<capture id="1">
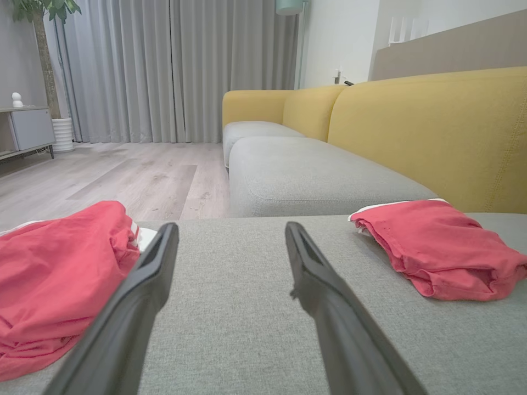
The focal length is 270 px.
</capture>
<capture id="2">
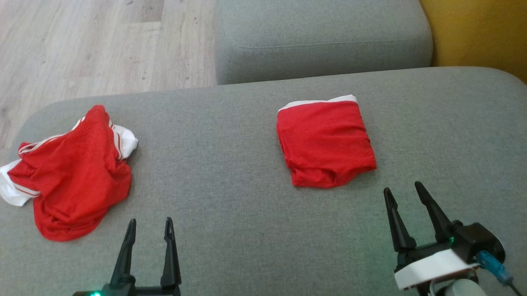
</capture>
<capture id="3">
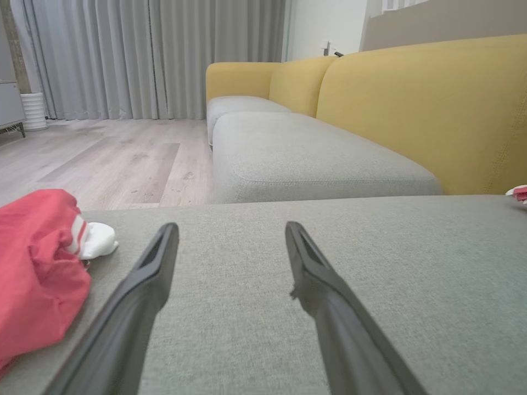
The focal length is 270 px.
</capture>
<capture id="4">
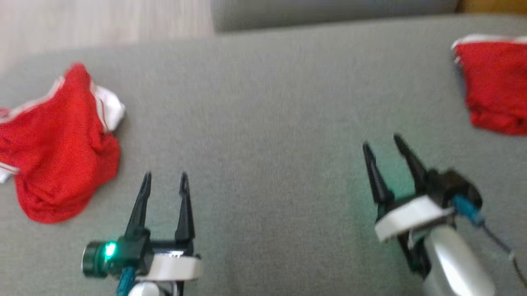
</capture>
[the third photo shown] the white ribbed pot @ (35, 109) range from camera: 7.9 feet
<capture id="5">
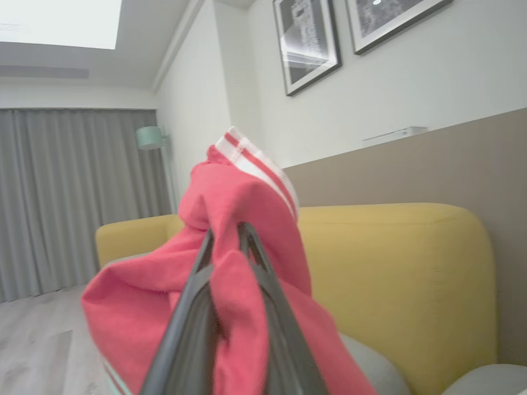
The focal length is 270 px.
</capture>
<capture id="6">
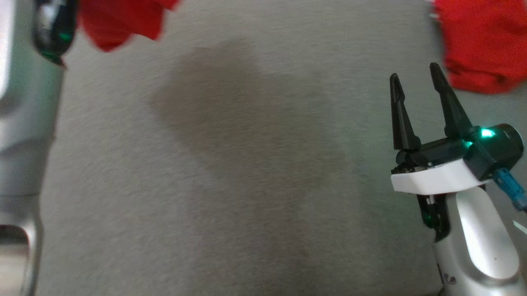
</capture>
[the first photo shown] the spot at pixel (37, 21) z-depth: 7.7 feet
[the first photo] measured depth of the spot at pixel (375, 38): 6.0 feet
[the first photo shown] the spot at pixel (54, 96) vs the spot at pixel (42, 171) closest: the spot at pixel (42, 171)
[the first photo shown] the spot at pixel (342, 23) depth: 7.5 feet
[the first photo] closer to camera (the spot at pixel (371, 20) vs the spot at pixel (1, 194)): the spot at pixel (1, 194)
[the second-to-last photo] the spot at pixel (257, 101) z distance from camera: 6.7 feet
